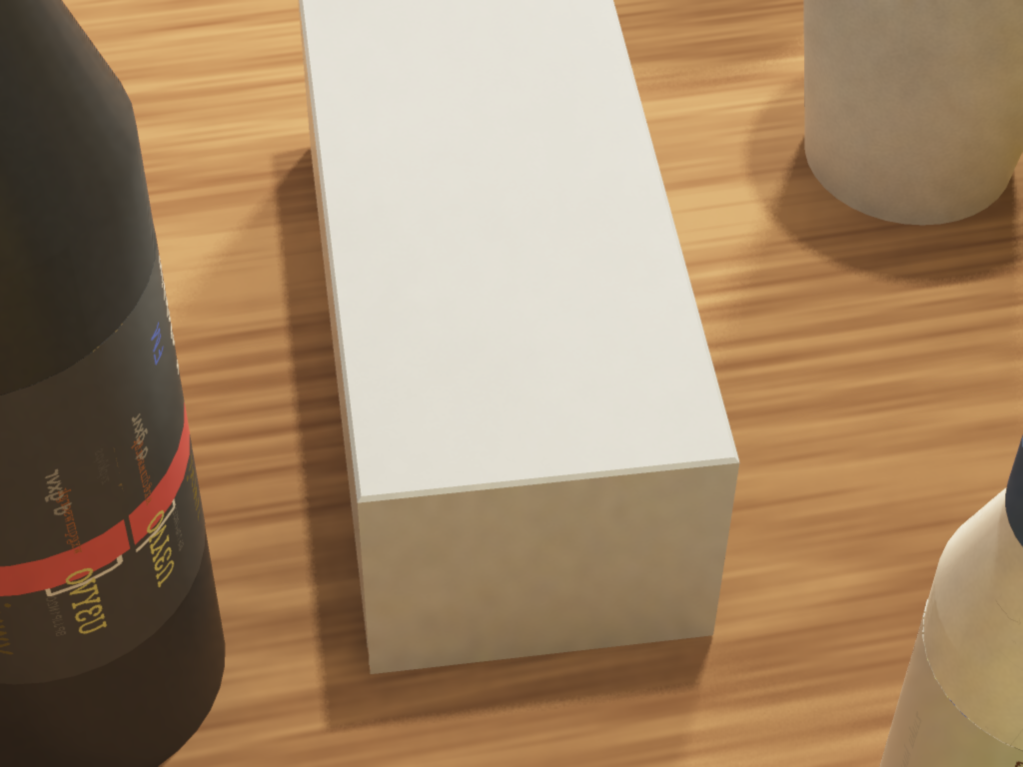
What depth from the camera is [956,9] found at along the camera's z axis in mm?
428

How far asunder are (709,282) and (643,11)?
0.099m

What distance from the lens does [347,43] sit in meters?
0.442

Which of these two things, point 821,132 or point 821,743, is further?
point 821,132

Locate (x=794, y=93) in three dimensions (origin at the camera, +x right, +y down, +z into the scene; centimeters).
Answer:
(7.2, -7.4, 51.9)

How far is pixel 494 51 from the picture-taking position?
0.441 m

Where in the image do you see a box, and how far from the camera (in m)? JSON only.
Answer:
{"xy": [511, 335], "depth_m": 0.387}

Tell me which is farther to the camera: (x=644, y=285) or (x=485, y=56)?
(x=485, y=56)

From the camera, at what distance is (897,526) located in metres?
0.430

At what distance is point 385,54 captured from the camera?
440 mm

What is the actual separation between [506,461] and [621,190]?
7.4cm

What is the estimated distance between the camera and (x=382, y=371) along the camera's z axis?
381 mm

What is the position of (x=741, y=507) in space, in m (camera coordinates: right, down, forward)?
(0.049, 0.026, 0.432)

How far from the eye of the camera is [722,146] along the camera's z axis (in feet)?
1.660

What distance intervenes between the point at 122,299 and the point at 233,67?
22.7cm

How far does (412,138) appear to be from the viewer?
42.2cm

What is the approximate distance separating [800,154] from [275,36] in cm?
13.9
